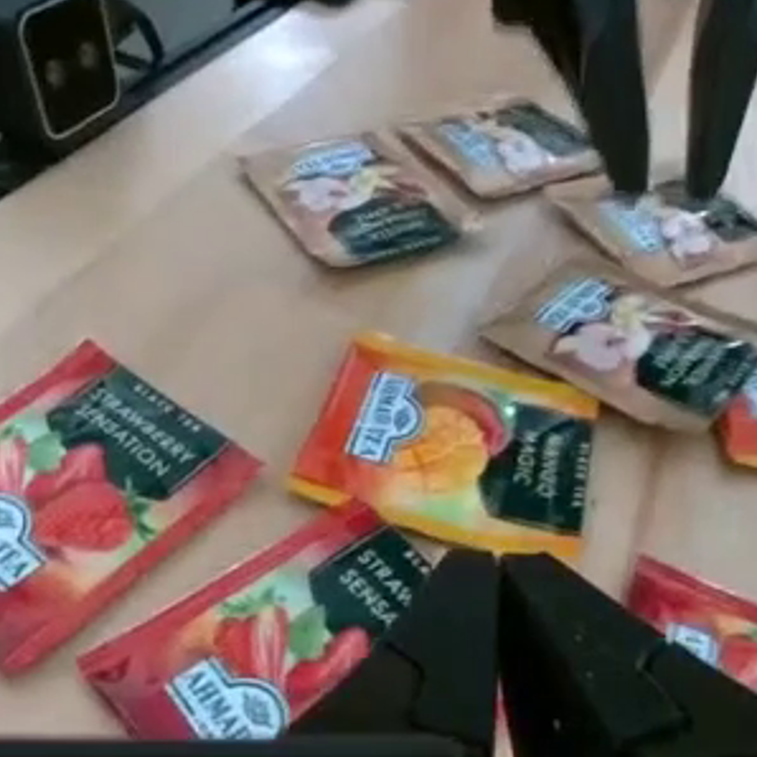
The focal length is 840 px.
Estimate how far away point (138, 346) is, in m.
0.24
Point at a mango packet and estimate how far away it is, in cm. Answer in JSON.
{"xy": [448, 438], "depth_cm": 22.8}
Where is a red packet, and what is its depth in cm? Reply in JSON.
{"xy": [52, 499], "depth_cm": 19.5}
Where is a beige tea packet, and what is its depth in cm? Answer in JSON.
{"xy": [364, 204], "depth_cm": 30.0}
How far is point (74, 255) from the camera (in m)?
0.26
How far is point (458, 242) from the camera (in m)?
0.30
